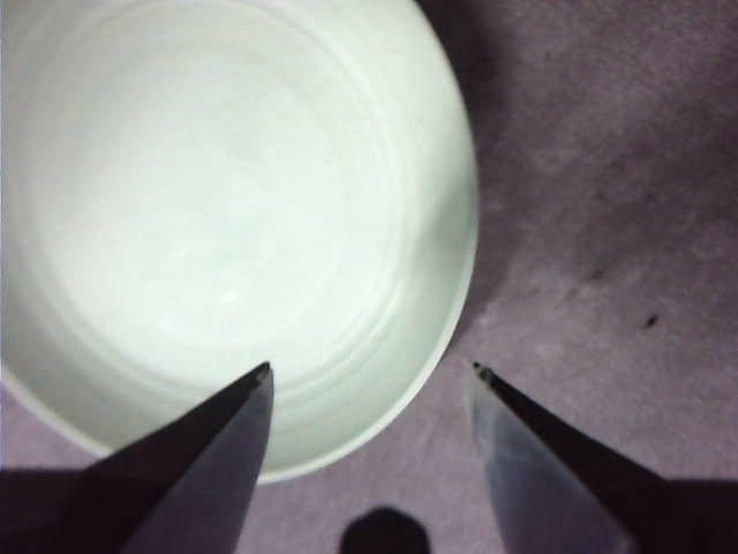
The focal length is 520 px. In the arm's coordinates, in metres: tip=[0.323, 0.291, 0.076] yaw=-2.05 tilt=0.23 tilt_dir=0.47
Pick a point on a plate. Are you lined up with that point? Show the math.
Plate: at (239, 187)
Spot straight below the gripper: (404, 314)
Gap right in the image ≈ -0.062 m
Gap up in the image ≈ 0.042 m
Image right, in the arm's axes = (cos(yaw), sin(yaw)) = (cos(-2.05), sin(-2.05)) = (-0.461, -0.887)
Image up, in the arm's axes = (-sin(yaw), cos(yaw)) = (0.887, -0.461)
Move = gap right * image right + gap up * image up = -0.062 * (-0.461, -0.887) + 0.042 * (0.887, -0.461) = (0.066, 0.036) m
Goal = tip + move = (0.323, 0.291) + (0.066, 0.036) = (0.389, 0.327) m
Distance to move = sqrt(0.066^2 + 0.036^2) = 0.075 m
Lined up (within 0.02 m)? 0.075 >= 0.02, so no
